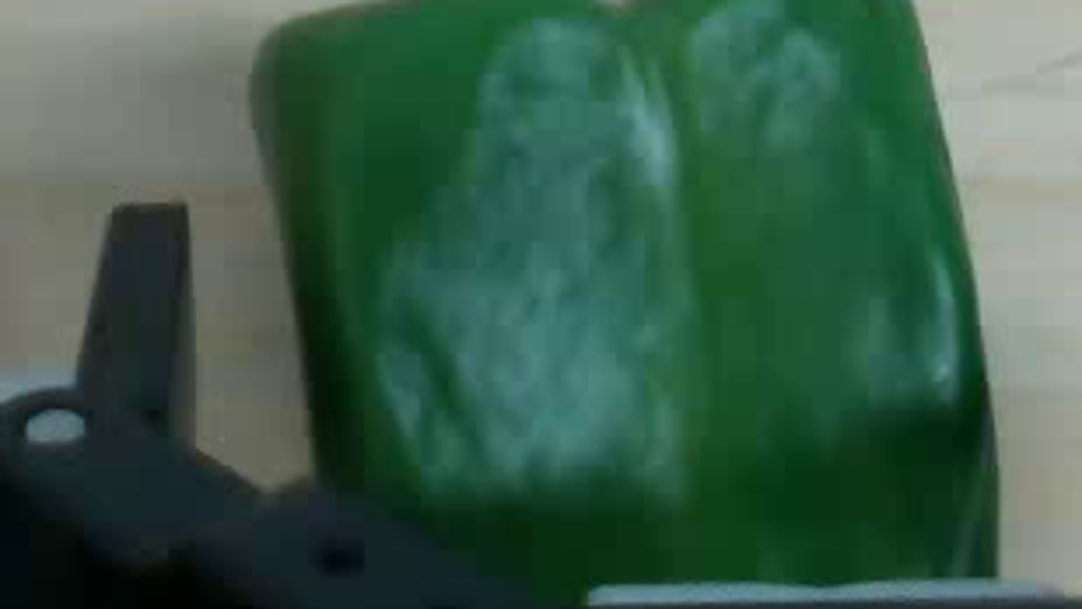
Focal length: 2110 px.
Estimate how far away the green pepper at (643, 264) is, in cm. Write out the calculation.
True size: about 5.9 cm
Edges: (294, 299), (960, 233)
Size in pixels = sqrt((960 - 294)^2 + (299 - 233)^2) = 669 px
Depth = focal length * true size / size in pixels = 2110 * 5.9 / 669 = 18.6 cm
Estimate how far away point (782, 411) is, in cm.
18.1
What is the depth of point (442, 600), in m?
0.110
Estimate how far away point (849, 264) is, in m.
0.185
